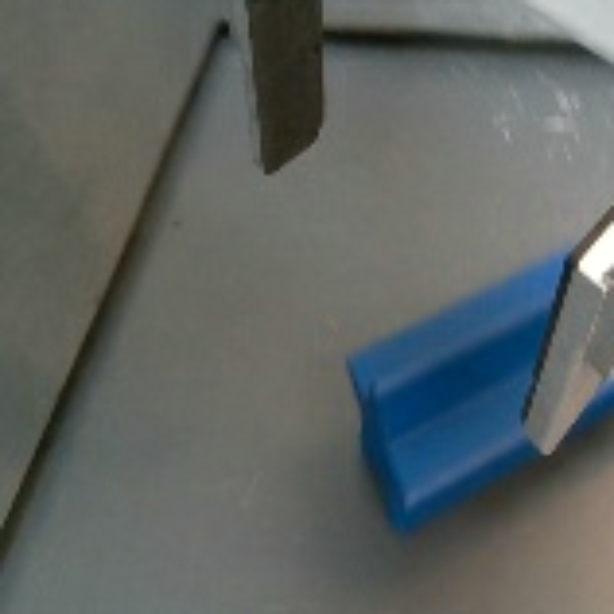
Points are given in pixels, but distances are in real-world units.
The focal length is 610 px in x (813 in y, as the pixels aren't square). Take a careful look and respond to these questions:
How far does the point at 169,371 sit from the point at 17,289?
54mm

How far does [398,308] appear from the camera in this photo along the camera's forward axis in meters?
0.230

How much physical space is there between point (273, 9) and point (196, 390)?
0.343 ft

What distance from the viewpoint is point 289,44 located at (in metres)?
0.164

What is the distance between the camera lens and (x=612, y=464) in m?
0.185

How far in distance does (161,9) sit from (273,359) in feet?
0.515

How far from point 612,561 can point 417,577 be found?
2.29 inches

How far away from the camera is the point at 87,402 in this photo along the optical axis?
223 millimetres

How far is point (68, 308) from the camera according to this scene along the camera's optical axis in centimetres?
22.7

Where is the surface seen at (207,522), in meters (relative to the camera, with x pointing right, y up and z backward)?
(-0.031, -0.051, -0.192)

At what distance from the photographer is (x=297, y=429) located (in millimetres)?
207

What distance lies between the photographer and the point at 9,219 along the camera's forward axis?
22.2cm

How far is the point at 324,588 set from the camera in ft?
0.576

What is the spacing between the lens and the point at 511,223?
247mm

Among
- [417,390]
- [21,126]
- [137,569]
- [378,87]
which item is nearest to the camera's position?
[417,390]

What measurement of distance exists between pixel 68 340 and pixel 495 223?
167 millimetres

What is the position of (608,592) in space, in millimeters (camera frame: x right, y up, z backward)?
(87, -62, -164)

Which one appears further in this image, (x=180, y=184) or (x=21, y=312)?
(x=180, y=184)

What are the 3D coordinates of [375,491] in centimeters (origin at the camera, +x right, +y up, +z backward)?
(2.2, -4.4, -19.0)

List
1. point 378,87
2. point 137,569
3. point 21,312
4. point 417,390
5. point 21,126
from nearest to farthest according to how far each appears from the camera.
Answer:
1. point 417,390
2. point 137,569
3. point 21,312
4. point 21,126
5. point 378,87

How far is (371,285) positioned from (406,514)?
3.64 inches

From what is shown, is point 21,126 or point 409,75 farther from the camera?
point 409,75

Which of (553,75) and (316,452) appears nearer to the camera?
(316,452)
